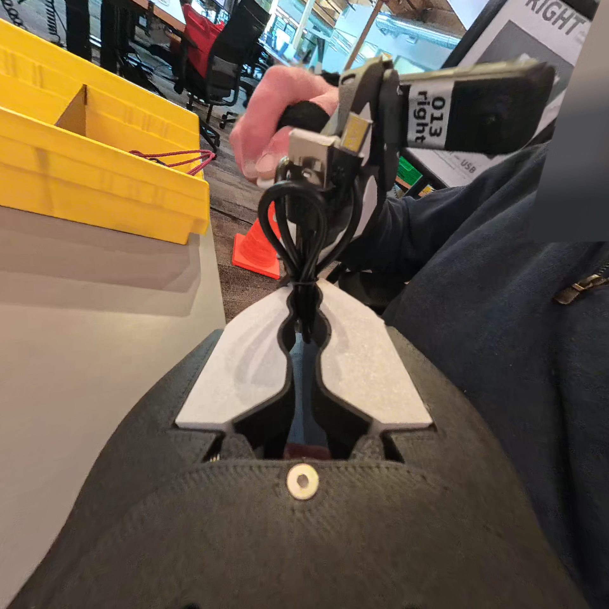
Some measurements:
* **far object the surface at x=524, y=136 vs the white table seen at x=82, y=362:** the white table seen at x=82, y=362
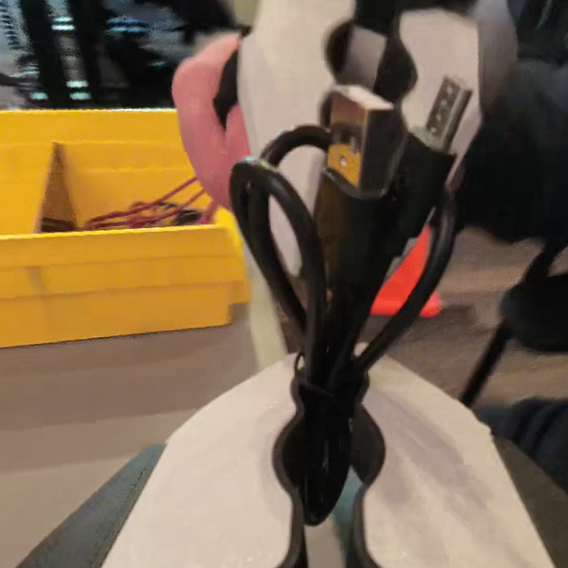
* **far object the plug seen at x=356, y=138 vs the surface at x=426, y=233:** the surface at x=426, y=233
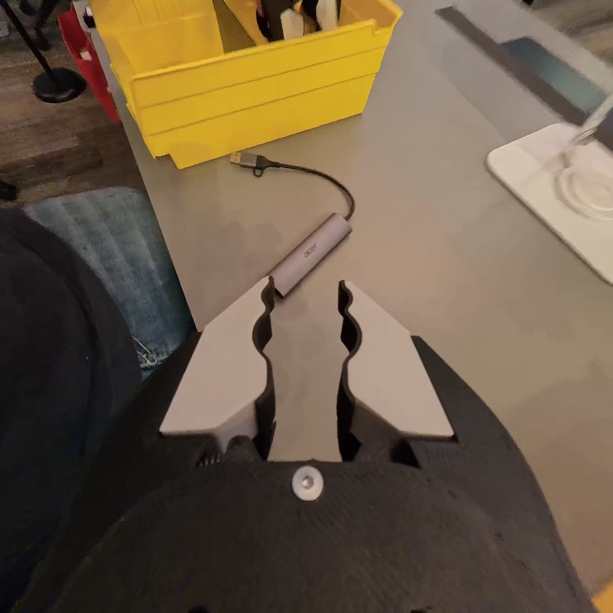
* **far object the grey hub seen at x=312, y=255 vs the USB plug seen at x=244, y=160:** the USB plug
